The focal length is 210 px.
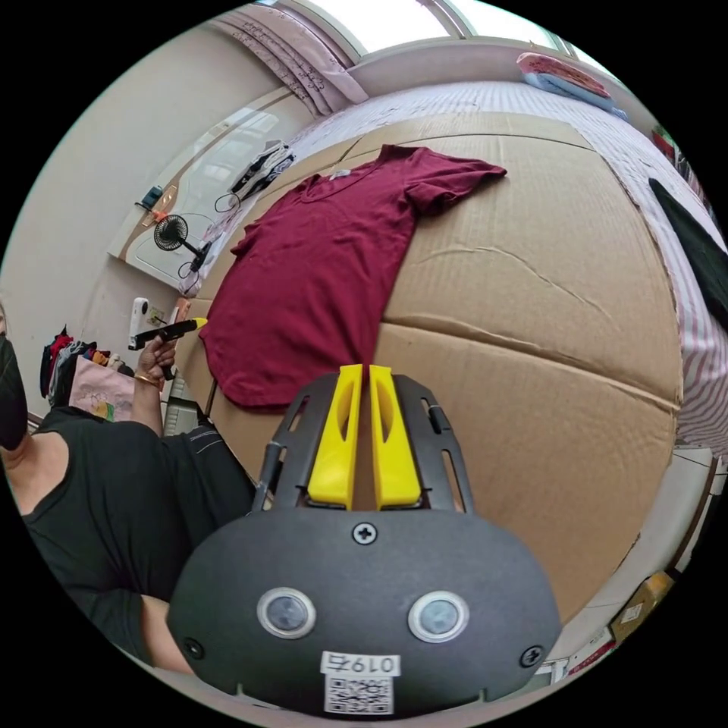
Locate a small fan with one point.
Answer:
(171, 231)

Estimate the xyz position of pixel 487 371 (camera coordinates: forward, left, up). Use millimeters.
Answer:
(138, -91, -2)

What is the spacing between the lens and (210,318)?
40.7cm

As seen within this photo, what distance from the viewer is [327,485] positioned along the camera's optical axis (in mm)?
61

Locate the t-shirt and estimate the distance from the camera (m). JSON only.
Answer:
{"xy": [326, 258], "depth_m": 0.257}

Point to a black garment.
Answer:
(698, 250)

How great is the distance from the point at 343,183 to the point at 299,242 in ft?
0.53

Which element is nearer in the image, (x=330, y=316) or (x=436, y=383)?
(x=436, y=383)

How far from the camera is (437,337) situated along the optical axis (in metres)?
0.16

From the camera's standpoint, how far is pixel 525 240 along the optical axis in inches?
5.54

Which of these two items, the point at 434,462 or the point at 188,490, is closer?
the point at 434,462

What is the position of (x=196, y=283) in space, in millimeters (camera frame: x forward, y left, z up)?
(687, 683, 352)

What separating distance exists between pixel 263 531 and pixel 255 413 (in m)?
0.25

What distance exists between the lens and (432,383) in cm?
15.7

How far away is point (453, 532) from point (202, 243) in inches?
52.45

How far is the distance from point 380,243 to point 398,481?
236 mm

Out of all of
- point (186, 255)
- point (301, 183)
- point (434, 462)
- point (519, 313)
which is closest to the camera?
point (434, 462)

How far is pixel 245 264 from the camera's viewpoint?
1.303 ft

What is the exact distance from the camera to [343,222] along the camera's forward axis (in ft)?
0.87

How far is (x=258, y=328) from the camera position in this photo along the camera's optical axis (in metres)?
0.29
